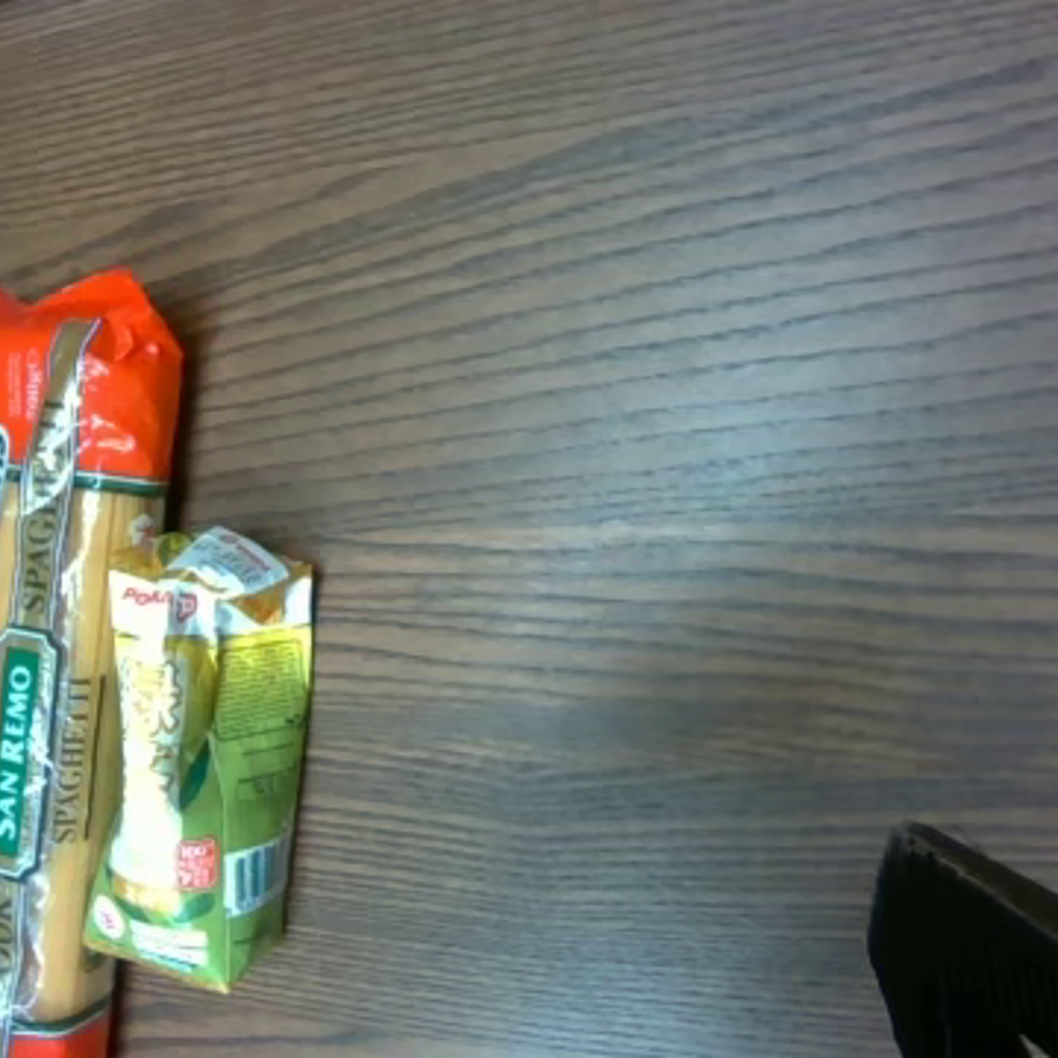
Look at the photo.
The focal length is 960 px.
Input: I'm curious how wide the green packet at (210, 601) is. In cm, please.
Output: Probably around 6 centimetres.
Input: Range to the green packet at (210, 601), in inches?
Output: The camera is 11 inches from the green packet at (210, 601).
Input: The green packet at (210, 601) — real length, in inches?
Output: My estimate is 5 inches.
